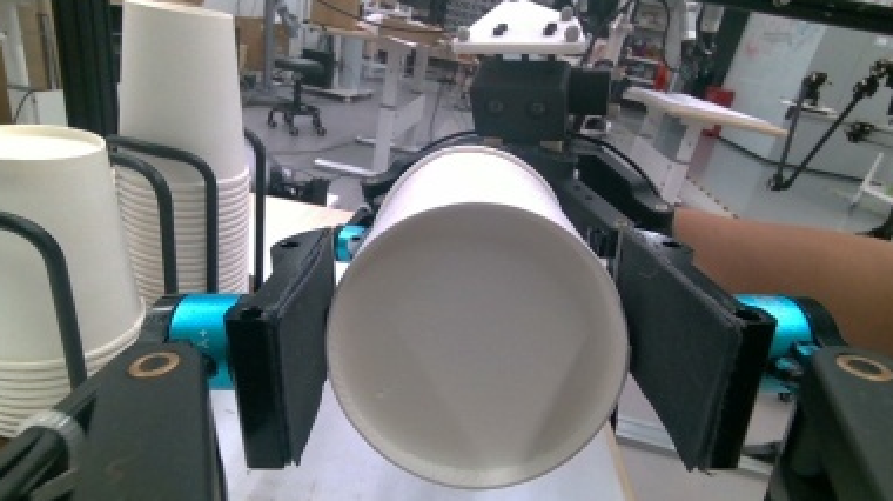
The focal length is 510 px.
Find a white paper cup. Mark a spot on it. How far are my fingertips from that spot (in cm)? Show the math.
Where the fingertips would meet: pixel (476, 289), depth ≈ 11.2 cm
White paper cup: pixel (475, 328), depth ≈ 9.1 cm
Ahead = object depth - fingertip depth = 9.1 - 11.2 = -2.1 cm
Right of the fingertips ≈ -0.2 cm
Down from the fingertips ≈ 0.6 cm
Straight-line distance = sqrt(ahead^2 + right^2 + down^2) = sqrt((-2.1)^2 + (-0.2)^2 + 0.6^2) = 2.2 cm
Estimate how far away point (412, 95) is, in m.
3.209
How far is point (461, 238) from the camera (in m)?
0.089
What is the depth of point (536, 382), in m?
0.092
